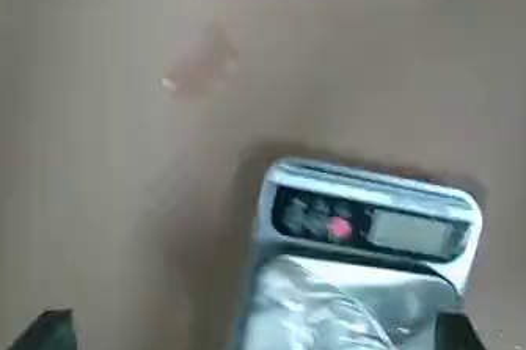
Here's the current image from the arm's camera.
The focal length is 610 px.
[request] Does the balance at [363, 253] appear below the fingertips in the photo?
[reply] No.
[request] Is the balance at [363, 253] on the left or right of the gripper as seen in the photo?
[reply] Right.
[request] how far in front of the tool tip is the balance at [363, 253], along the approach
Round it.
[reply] About 0.24 m.
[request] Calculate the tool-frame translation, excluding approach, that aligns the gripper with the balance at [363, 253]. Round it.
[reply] 0.05 m to the right; 0.06 m down.
